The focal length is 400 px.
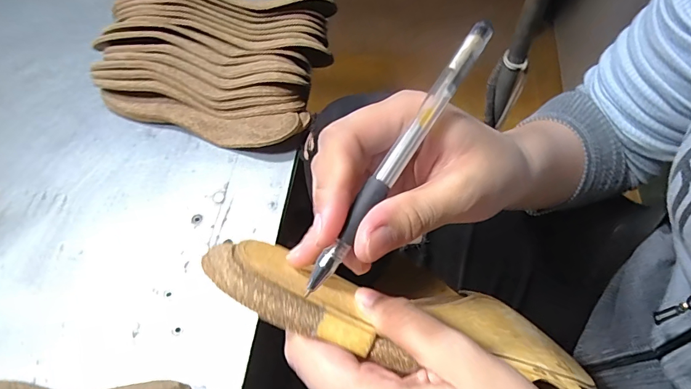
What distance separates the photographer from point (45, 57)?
0.528 metres

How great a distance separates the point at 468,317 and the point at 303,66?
0.338 m

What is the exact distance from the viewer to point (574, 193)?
0.287 metres

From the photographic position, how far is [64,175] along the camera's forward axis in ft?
1.410

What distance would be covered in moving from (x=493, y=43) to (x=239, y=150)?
4.212ft

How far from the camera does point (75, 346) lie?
13.26 inches

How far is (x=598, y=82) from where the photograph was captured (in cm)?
31.8

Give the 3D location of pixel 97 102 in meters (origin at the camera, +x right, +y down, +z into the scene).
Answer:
(-0.289, -0.108, 0.484)

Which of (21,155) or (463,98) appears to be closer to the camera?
(21,155)

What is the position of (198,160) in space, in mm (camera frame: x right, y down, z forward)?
(-157, -36, 438)

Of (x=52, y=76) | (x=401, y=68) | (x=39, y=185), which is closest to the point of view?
(x=39, y=185)

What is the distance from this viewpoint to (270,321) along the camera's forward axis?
0.541 ft

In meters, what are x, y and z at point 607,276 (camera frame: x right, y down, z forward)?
(0.239, 0.075, 0.355)

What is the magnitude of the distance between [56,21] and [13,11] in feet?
0.240

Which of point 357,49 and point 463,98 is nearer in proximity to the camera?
point 357,49

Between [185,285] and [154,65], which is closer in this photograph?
[185,285]

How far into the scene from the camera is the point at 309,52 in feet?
1.468

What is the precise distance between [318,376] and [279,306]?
0.032 meters

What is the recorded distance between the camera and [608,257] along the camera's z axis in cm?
35.6

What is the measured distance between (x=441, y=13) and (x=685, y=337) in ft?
4.281

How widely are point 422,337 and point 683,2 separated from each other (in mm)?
254

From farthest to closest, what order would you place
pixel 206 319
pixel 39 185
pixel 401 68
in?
pixel 401 68 → pixel 39 185 → pixel 206 319

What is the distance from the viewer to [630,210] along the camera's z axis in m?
0.349
